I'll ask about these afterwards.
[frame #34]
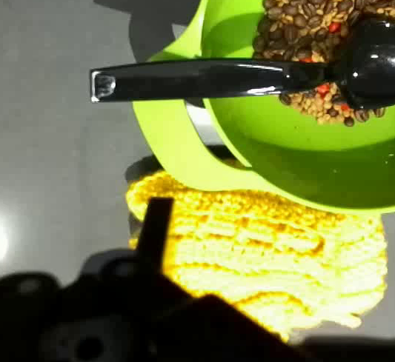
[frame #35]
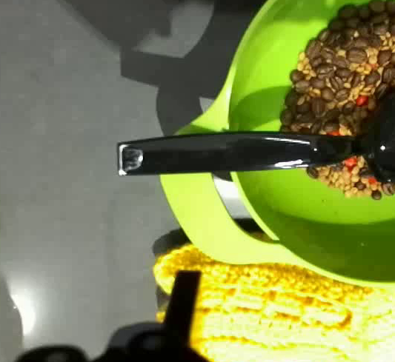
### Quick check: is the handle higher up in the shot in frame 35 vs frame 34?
no

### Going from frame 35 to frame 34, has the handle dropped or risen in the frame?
risen

